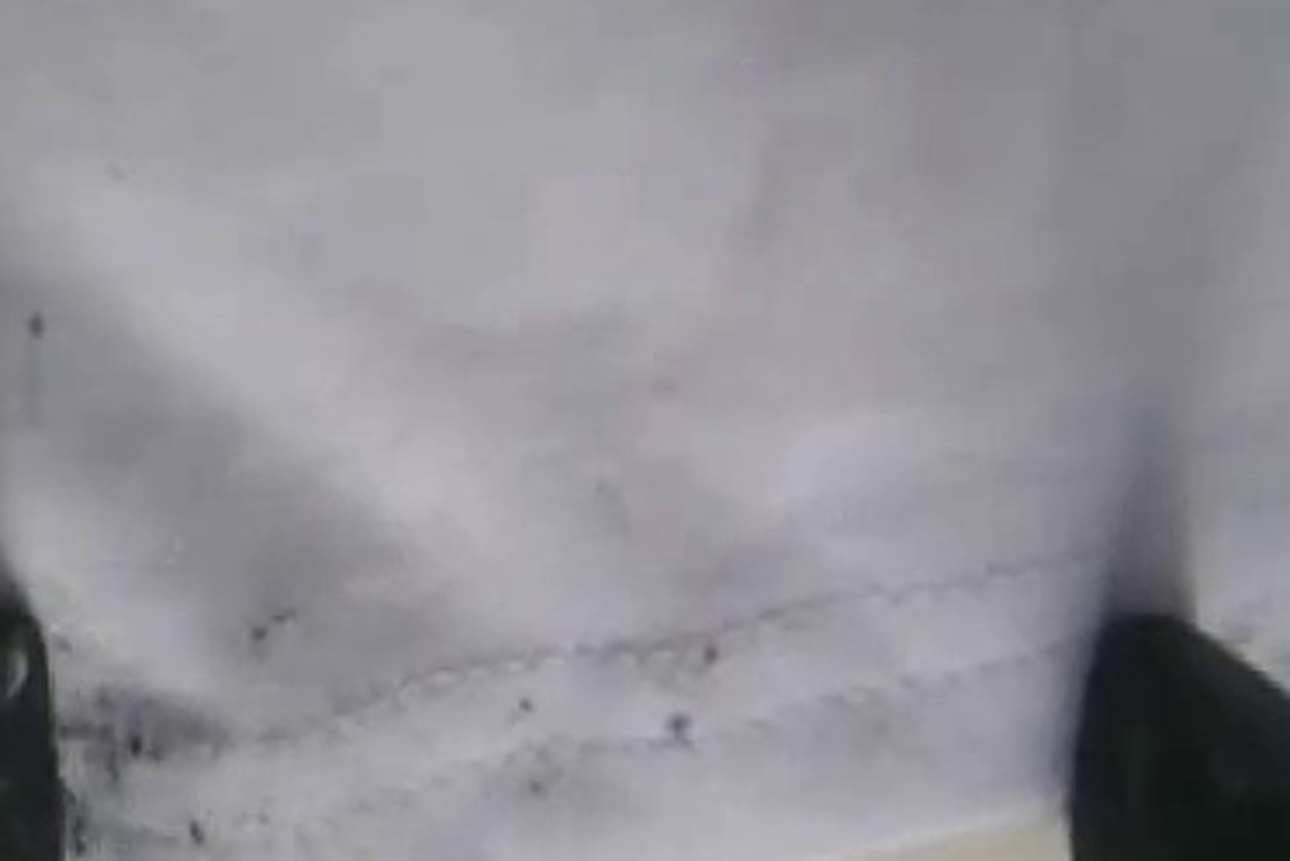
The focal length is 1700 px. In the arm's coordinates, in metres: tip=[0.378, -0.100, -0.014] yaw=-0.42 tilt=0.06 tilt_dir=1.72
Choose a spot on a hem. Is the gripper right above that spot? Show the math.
Hem: pixel (627, 700)
Where the gripper would land: (561, 720)
Offset right in the image ≈ 0.005 m
Offset up in the image ≈ 0.002 m
Image right, in the arm's axes = (cos(yaw), sin(yaw)) = (cos(-0.42), sin(-0.42)) = (0.913, -0.408)
Image up, in the arm's axes = (-sin(yaw), cos(yaw)) = (0.408, 0.913)
Move = offset right · image right + offset up · image up = 0.005 · (0.913, -0.408) + 0.002 · (0.408, 0.913) = (0.005, 0.000) m
New position = tip + move = (0.378, -0.100) + (0.005, 0.000) = (0.383, -0.100) m
Distance to move = √(0.005² + 0.000²) = 0.005 m
Lined up (within 0.02 m)? 0.005 < 0.02, so yes
